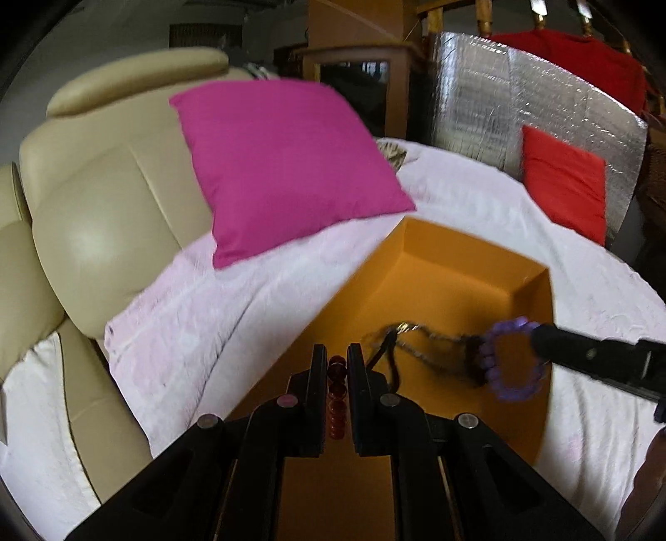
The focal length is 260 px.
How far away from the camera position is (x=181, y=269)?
332mm

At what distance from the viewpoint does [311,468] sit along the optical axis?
0.16 meters

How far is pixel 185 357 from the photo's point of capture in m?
0.24

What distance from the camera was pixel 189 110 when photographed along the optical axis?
1.023 feet

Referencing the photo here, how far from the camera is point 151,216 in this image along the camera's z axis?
316mm

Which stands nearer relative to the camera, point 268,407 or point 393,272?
point 268,407

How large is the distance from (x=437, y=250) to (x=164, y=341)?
363 mm

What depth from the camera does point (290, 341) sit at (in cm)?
25.2

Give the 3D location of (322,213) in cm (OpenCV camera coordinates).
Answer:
(-1.4, -10.9, 37.9)

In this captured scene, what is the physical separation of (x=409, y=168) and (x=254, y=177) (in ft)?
1.33

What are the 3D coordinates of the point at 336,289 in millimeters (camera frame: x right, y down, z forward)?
(6, 4, 308)

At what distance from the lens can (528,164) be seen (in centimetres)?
63.1

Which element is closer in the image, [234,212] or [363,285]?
[363,285]

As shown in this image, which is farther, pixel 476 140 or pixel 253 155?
pixel 476 140

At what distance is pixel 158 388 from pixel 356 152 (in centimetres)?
47.1

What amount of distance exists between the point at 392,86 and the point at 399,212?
582 mm

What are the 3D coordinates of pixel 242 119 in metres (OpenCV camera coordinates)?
(-0.142, -0.265, 0.327)

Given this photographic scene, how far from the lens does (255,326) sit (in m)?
0.27

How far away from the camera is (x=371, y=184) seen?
0.42 m

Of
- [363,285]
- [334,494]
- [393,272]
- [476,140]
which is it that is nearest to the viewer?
[334,494]

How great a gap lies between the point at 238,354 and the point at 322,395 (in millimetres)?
186

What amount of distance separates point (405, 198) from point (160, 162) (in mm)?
464

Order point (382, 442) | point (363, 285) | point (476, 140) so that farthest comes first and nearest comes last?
point (476, 140)
point (363, 285)
point (382, 442)
